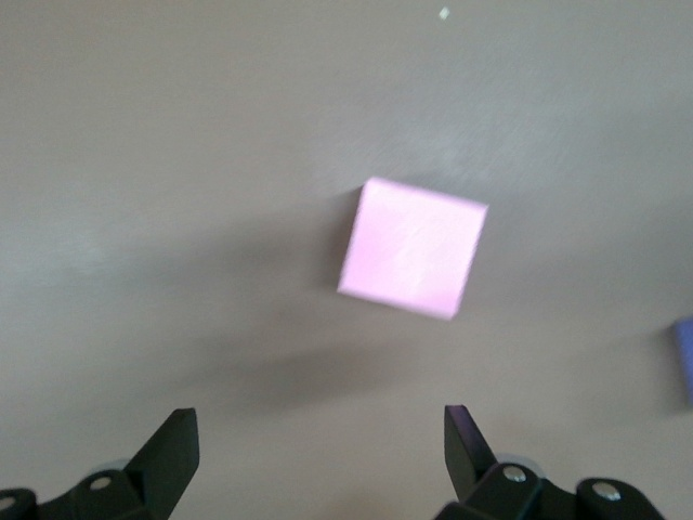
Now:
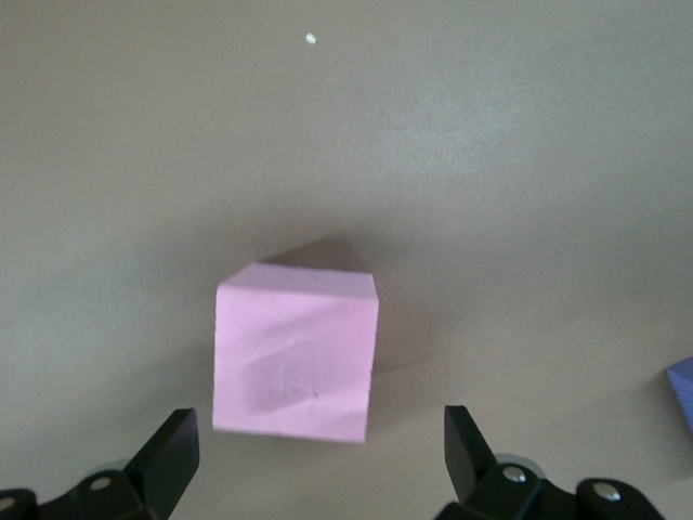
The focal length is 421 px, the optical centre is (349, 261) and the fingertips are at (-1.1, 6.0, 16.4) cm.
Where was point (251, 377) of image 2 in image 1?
[378, 253]
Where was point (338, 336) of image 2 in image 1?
[449, 232]
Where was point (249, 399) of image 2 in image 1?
[373, 269]
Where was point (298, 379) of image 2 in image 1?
[413, 260]
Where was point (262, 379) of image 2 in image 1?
[386, 256]
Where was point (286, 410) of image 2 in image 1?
[399, 282]
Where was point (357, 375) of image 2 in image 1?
[458, 265]
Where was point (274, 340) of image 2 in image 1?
[401, 227]
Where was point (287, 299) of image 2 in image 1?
[416, 199]
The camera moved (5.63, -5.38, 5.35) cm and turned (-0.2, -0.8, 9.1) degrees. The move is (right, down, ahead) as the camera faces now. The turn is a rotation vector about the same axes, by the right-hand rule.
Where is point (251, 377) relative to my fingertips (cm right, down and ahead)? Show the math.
Same point in image 1: (378, 253)
Lens distortion: small
Without the rotation = (378, 253) rotated by (0.2, 0.8, -9.1) degrees = (382, 247)
Shift in x = 382 - 251 = 131 px
Pixels from centre = 382 - 349 = 33 px
Depth = (focal length * move right - pixels from centre * move ahead) / shift = (421 * 5.63 - 33 * 5.35) / 131 = (2370.23 - 176.55) / 131 = 2193.68 / 131 = 16.7 cm
Right of the camera = (x - centre x) * depth / focal length = (251 - 349) * 16.7 / 421 = -3.9 cm
Down from the camera = (y - centre y) * depth / focal length = (377 - 261) * 16.7 / 421 = 4.6 cm
From the fingertips = (right, down, depth) - fingertips = (-3.9, 4.6, 16.7) - (-1.1, 6.0, 16.4) = (-2.8, -1.4, 0.3) cm
Would the fingertips close on that exact spot? maybe
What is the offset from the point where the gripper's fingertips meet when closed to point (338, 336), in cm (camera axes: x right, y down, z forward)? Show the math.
Same point in image 1: (449, 232)
Lens distortion: small
Without the rotation = (449, 232) rotated by (0.2, 0.8, -9.1) degrees = (449, 214)
Shift in y = 214 - 336 = -122 px
Pixels from centre = 214 - 261 = -47 px
Depth = (focal length * move down - pixels from centre * move ahead) / shift = (421 * (-5.38) - (-47) * 5.35) / (-122) = (-2264.98 - (-251.45)) / (-122) = -2013.53 / (-122) = 16.5 cm
Right of the camera = (x - centre x) * depth / focal length = (338 - 349) * 16.5 / 421 = -0.4 cm
Down from the camera = (y - centre y) * depth / focal length = (336 - 261) * 16.5 / 421 = 2.9 cm
From the fingertips = (right, down, depth) - fingertips = (-0.4, 2.9, 16.5) - (-1.1, 6.0, 16.4) = (0.7, -3.1, 0.1) cm
Would the fingertips close on that exact spot? no
